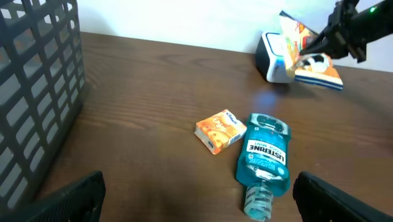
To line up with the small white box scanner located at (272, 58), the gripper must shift right.
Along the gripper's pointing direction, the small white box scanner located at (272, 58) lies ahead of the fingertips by 40.7 centimeters.
